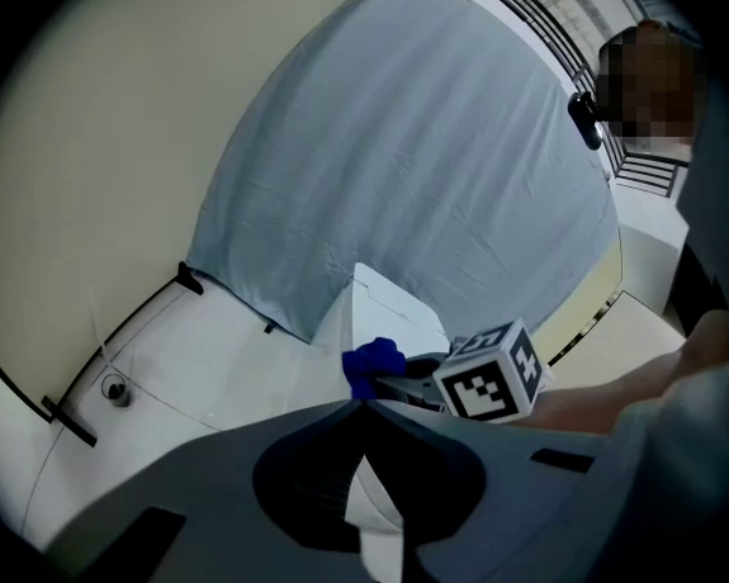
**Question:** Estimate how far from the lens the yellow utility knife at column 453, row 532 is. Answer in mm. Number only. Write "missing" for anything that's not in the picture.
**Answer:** missing

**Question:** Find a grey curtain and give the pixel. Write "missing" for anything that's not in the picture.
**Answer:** column 405, row 166

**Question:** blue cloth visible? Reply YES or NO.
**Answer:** YES

